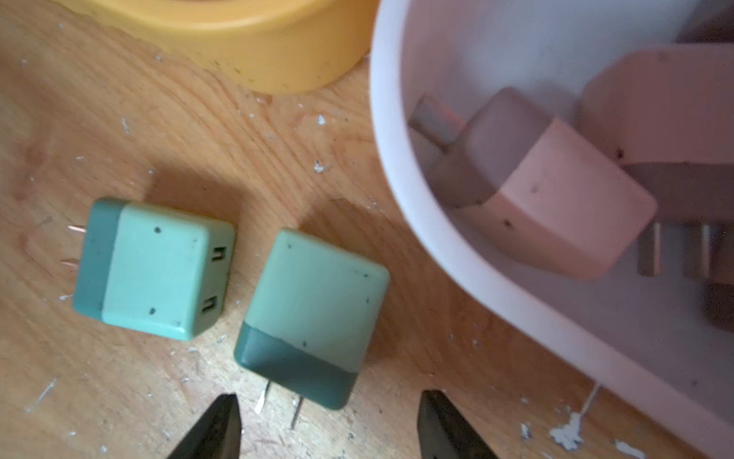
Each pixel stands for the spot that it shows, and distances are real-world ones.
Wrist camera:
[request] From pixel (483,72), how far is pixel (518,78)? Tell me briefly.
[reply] distance from pixel (483,72) to pixel (518,78) is roughly 12 millimeters
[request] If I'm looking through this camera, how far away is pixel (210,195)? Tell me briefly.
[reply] The z-distance from the camera to pixel (210,195) is 126 millimeters.
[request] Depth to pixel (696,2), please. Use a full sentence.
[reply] From the viewpoint of this photo, pixel (696,2) is 123 millimeters away.
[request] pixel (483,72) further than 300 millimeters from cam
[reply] Nope.
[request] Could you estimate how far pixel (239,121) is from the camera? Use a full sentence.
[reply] The estimated depth of pixel (239,121) from the camera is 127 millimeters.
